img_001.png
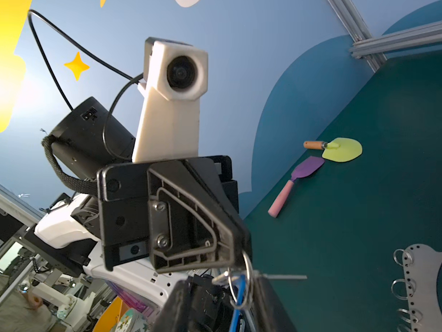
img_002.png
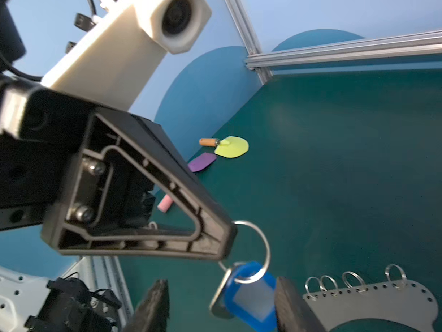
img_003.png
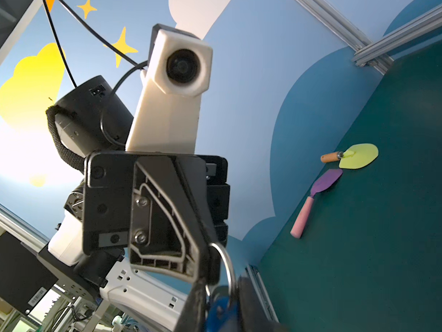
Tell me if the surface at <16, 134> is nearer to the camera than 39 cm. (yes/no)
no

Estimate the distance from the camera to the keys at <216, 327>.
The keys at <216, 327> sit about 8.0 cm away.

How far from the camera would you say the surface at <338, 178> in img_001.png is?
Close to 58.2 cm.

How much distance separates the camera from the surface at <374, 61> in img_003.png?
About 72.7 cm.

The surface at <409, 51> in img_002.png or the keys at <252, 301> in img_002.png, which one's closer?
It looks like the keys at <252, 301> in img_002.png is nearer.

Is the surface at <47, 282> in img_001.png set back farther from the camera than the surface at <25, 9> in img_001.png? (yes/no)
yes

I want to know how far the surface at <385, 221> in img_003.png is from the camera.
Around 42.9 cm.

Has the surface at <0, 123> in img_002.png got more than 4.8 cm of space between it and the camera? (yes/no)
yes

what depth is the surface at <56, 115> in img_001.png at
The camera is 63.5 cm from the surface at <56, 115> in img_001.png.

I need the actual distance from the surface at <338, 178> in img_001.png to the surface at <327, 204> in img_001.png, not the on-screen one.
Around 7.1 cm.

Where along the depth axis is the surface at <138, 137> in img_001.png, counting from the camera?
Depth: 15.5 cm.

